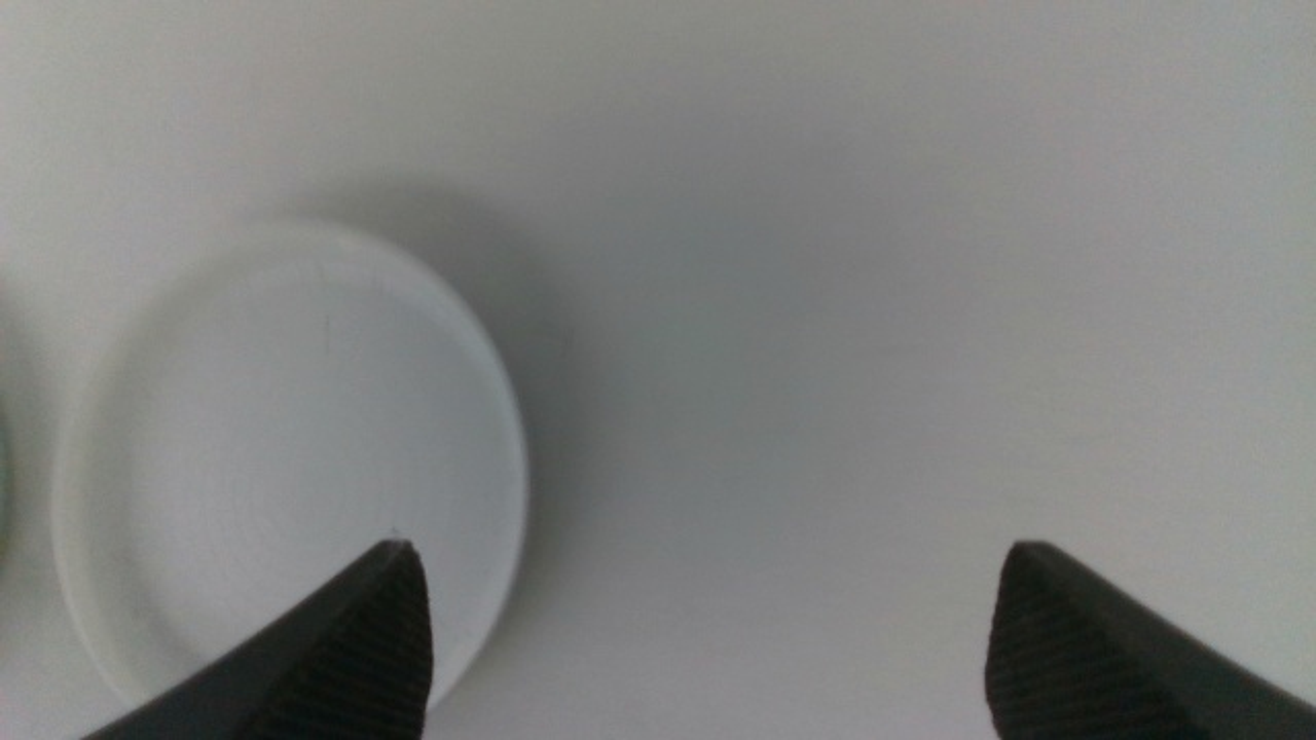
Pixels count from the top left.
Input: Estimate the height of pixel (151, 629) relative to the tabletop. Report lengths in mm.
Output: 20
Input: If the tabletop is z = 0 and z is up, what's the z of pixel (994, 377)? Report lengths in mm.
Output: 0
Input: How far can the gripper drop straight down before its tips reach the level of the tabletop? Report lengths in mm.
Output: 209
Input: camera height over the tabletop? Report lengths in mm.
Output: 328
